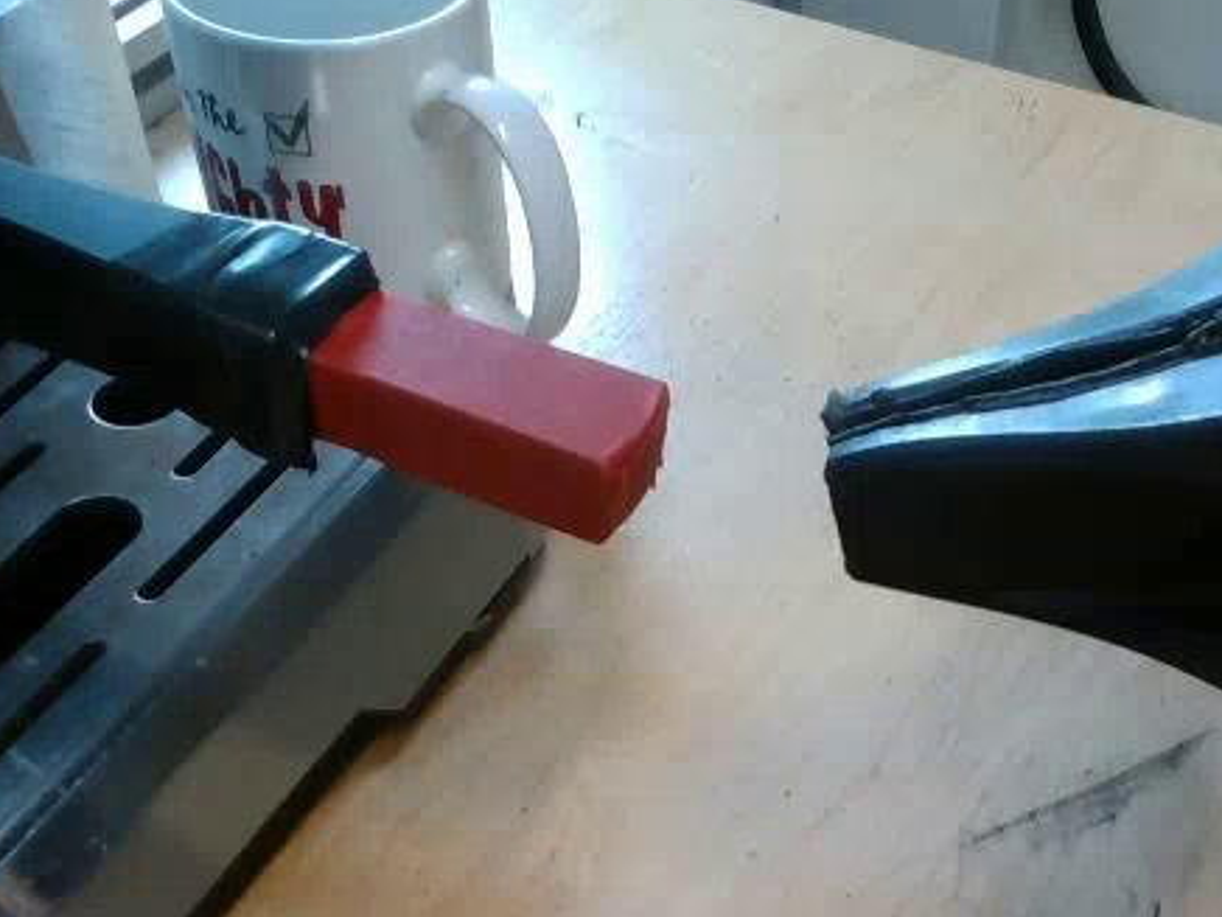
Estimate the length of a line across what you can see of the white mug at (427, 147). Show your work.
True span: about 9.7 cm
Opposite edges: (197, 147), (556, 147)
Span in pixels = 556 - 197 = 359 px
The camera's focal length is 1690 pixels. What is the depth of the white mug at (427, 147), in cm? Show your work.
Depth = focal length * true span / span in pixels = 1690 * 9.7 / 359 = 45.7 cm
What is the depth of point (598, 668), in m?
0.406
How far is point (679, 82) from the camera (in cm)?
59.7
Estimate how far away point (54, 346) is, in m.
0.244
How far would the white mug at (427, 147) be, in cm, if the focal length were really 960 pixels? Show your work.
Depth = focal length * true span / span in pixels = 960 * 9.7 / 359 = 25.9 cm
